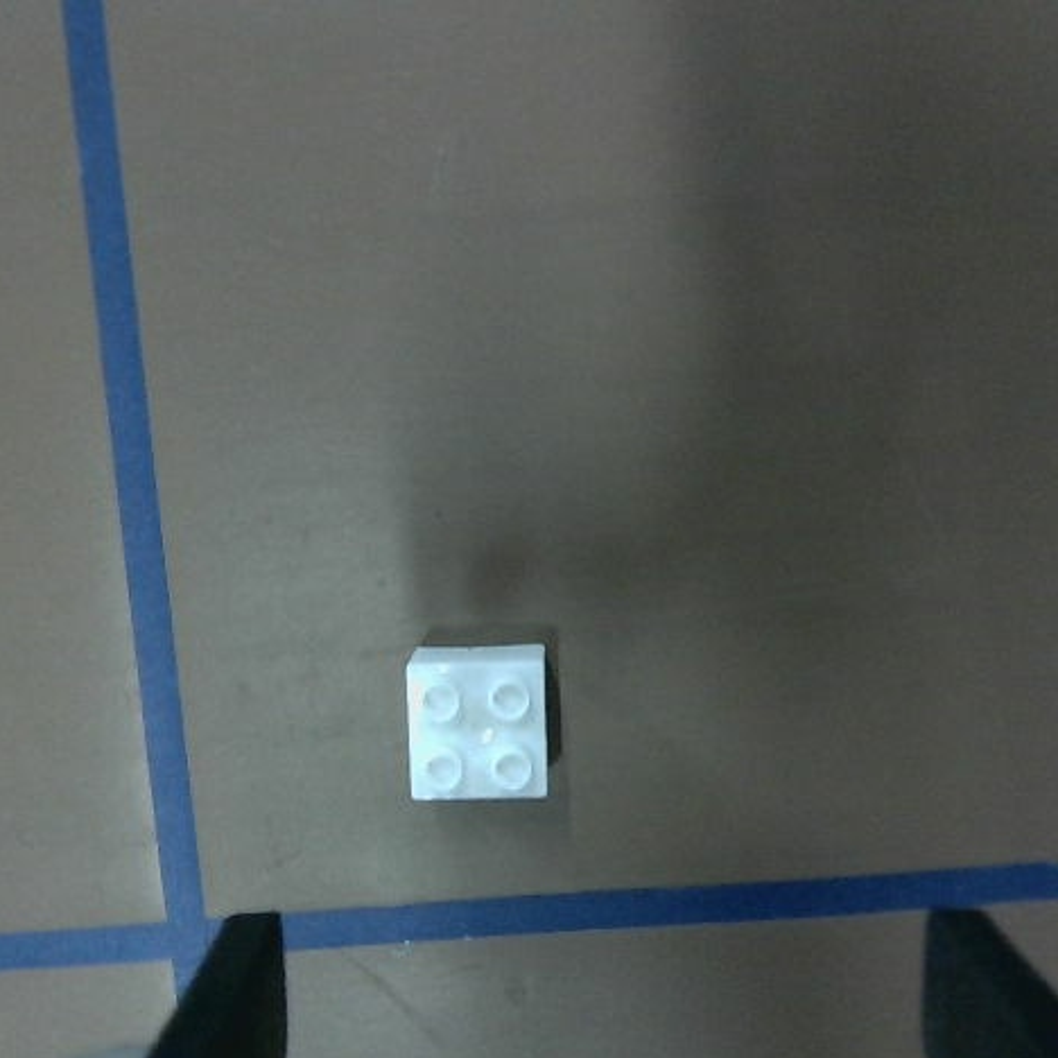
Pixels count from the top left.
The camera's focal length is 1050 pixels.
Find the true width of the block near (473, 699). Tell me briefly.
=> Approximately 31 mm.
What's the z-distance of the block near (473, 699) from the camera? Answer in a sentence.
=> That's 243 mm.
